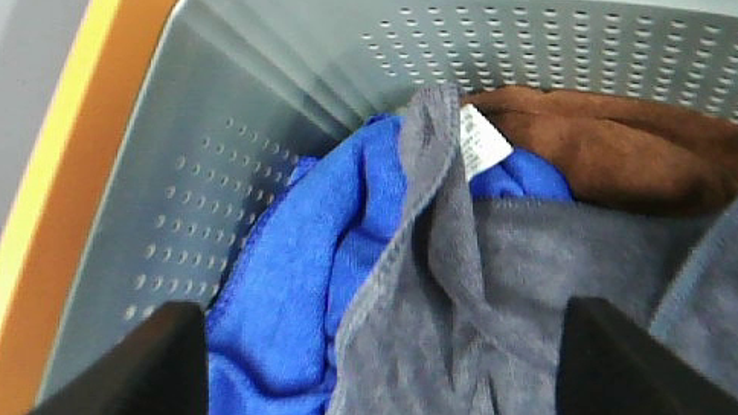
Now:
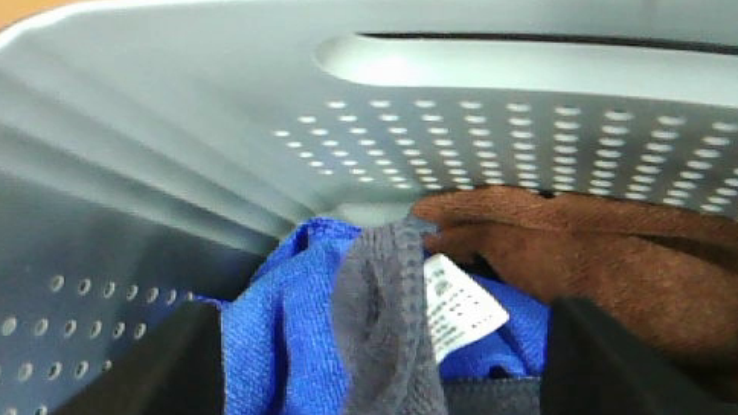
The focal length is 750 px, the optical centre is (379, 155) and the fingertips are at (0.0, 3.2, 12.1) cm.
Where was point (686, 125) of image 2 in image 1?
[623, 22]
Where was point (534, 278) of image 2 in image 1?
[535, 145]
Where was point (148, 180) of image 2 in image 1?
[283, 68]
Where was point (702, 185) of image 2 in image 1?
[646, 76]
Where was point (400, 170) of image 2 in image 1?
[443, 71]
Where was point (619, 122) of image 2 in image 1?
[583, 22]
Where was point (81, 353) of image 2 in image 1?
[236, 175]
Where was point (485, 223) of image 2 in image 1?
[502, 111]
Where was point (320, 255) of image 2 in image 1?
[389, 124]
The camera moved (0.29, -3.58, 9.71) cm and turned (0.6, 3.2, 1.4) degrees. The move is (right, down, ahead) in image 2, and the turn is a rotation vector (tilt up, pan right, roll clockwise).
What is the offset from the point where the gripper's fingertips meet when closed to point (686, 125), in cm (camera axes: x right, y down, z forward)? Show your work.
In image 1: (623, 22)
Lens distortion: small
Without the rotation = (623, 22) rotated by (-0.6, -3.2, -1.4) degrees = (574, 27)
Parallax in x = 574 - 686 = -112 px
Pixels from centre = 574 - 379 = 195 px
Depth = (focal length × move right - pixels from centre × move ahead) / parallax = (750 × 0.29 - 195 × 9.71) / (-112) = (217.5 - 1893.45) / (-112) = -1675.95 / (-112) = 15.0 cm
Right of the camera = (x - centre x) × depth / focal length = (686 - 379) × 15.0 / 750 = 6.1 cm
Down from the camera = (y - centre y) × depth / focal length = (125 - 155) × 15.0 / 750 = -0.6 cm
Offset = (right, down, depth) - fingertips = (6.1, -0.6, 15.0) - (0.0, 3.2, 12.1) = (6.1, -3.8, 2.9) cm
Between the fingers? no
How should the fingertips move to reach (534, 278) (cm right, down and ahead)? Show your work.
In image 1: (535, 145)
Lens distortion: small
Without the rotation = (535, 145) rotated by (-0.6, -3.2, -1.4) degrees = (492, 150)
Parallax in y = 150 - 278 = -128 px
Pixels from centre = 150 - 155 = -5 px
Depth = (focal length × move down - pixels from centre × move ahead) / parallax = (750 × (-3.58) - (-5) × 9.71) / (-128) = (-2685 - (-48.55)) / (-128) = -2636.45 / (-128) = 20.6 cm
Right of the camera = (x - centre x) × depth / focal length = (534 - 379) × 20.6 / 750 = 4.3 cm
Down from the camera = (y - centre y) × depth / focal length = (278 - 155) × 20.6 / 750 = 3.4 cm
Offset = (right, down, depth) - fingertips = (4.3, 3.4, 20.6) - (0.0, 3.2, 12.1) = (4.3, 0.2, 8.5) cm
Between the fingers? no
